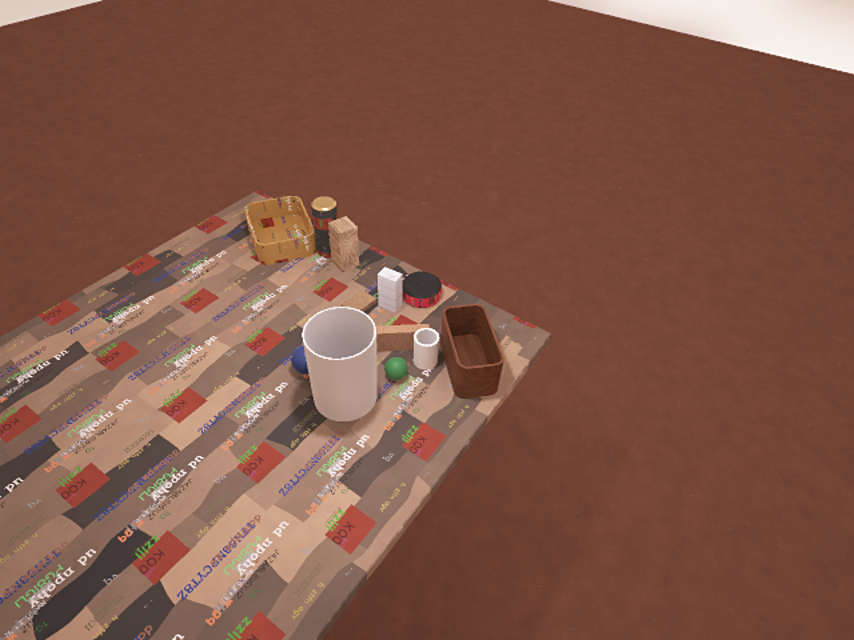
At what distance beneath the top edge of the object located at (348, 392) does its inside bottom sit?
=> Roughly 0.16 m.
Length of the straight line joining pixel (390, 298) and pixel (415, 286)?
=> Roughly 0.07 m.
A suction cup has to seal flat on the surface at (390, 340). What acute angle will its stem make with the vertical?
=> Roughly 90 deg.
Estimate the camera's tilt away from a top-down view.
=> Roughly 45 deg.
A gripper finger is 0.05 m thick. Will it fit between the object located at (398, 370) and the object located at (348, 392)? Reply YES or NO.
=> NO.
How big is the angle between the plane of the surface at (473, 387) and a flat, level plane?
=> Roughly 90 deg.
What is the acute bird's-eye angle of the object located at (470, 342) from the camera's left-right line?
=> Roughly 79 deg.
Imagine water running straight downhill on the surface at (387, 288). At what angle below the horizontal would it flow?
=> Roughly 90 deg.
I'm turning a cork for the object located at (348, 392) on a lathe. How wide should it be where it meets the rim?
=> Roughly 0.11 m.
